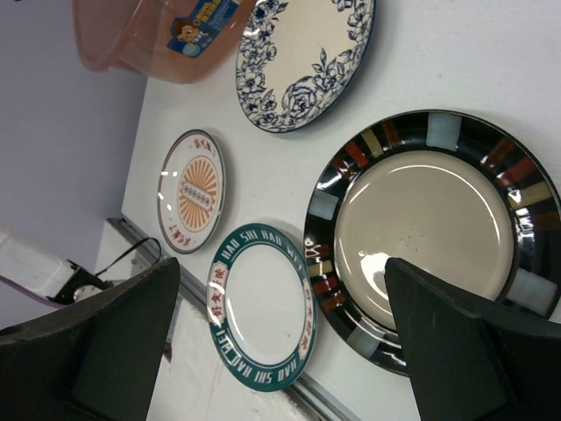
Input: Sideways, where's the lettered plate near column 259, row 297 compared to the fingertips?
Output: Roughly 2.9cm to the left.
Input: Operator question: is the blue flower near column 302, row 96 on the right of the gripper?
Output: Yep.
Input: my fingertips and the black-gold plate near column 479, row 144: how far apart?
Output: Distance is 20.0cm.
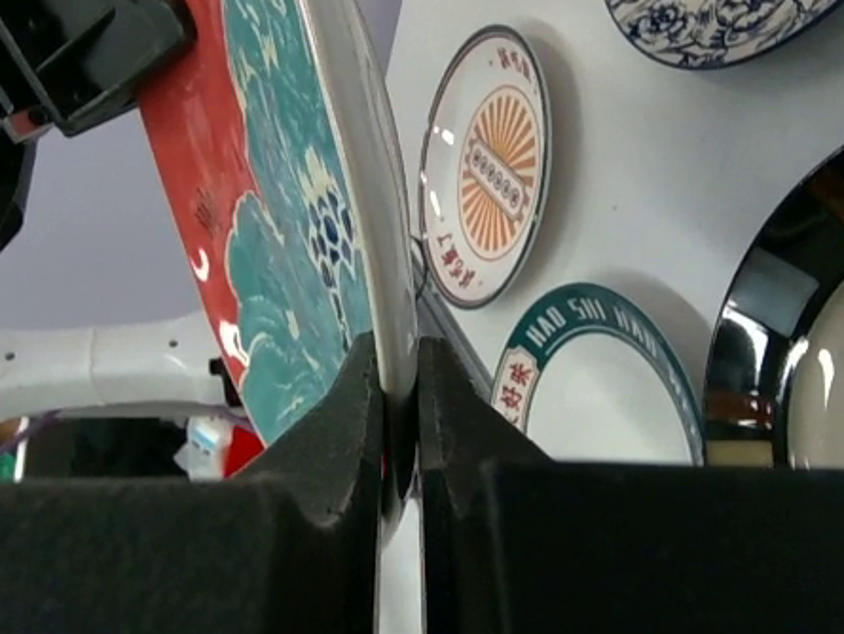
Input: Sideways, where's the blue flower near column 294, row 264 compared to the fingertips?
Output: Roughly 2.7cm to the left.
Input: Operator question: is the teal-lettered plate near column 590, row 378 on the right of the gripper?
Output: Yep.
